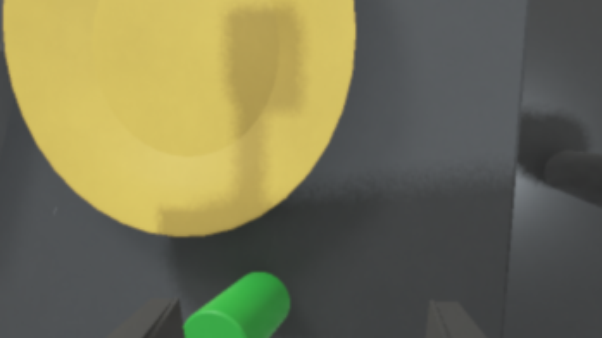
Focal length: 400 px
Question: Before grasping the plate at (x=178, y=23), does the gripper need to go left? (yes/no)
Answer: yes

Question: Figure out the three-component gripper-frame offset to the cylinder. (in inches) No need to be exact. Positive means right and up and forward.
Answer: (-2, -2, +2)

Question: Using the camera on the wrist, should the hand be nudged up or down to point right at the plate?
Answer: up

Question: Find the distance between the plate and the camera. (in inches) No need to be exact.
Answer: 9

